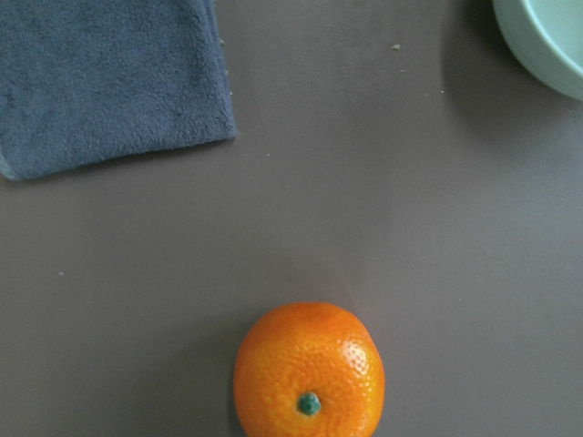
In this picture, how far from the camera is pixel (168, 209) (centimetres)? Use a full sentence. In camera coordinates, pixel (168, 209) has a depth of 23.2 cm.
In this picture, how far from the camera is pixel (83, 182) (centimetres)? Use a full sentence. In camera coordinates, pixel (83, 182) has a depth of 23.1 cm.
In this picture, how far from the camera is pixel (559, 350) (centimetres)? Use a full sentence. In camera coordinates, pixel (559, 350) has a depth of 23.7 cm.
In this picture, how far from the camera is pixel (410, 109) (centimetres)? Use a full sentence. In camera coordinates, pixel (410, 109) has a depth of 23.5 cm.
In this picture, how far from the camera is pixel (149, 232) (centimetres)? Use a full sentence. In camera coordinates, pixel (149, 232) has a depth of 23.2 cm.
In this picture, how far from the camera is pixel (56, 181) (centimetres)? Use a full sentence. In camera coordinates, pixel (56, 181) has a depth of 23.0 cm.
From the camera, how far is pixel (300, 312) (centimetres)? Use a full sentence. The distance from the camera to pixel (300, 312) is 19.9 cm.
